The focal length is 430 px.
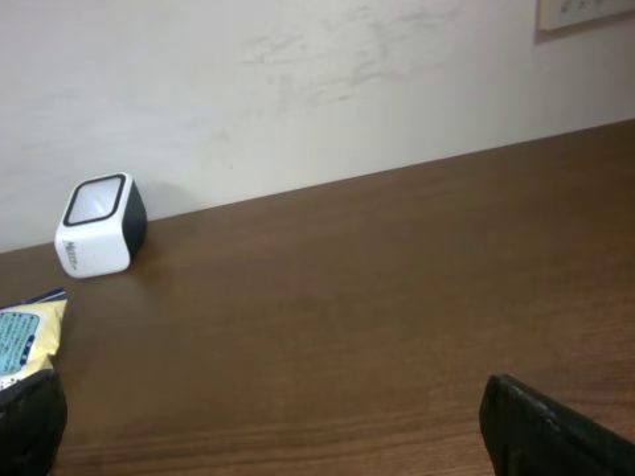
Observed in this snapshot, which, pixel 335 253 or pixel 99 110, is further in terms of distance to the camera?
pixel 99 110

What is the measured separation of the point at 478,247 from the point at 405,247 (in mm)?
68

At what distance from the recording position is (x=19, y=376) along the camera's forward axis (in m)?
0.31

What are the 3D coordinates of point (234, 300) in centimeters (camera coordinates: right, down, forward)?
(-8.3, 6.3, 42.2)

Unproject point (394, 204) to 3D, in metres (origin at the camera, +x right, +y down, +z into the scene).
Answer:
(0.093, -0.041, 0.538)

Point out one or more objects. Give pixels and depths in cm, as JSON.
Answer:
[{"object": "scanner", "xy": [99, 228], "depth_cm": 48.6}, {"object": "pale wall", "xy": [248, 79], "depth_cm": 55.1}]

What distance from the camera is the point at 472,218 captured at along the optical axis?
0.48m

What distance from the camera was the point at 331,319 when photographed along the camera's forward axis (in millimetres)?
376

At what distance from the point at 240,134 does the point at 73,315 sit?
1.026 ft

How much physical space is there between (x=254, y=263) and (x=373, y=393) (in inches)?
8.65

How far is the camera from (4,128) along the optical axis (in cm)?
54.5

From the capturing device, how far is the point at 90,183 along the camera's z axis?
54.7 centimetres

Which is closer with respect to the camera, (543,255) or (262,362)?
(262,362)

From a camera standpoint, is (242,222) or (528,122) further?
(528,122)

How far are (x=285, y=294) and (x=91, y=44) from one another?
0.40 meters

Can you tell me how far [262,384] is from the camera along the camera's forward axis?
32.3cm

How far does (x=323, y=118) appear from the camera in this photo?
588 mm

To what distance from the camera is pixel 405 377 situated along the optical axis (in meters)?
0.31
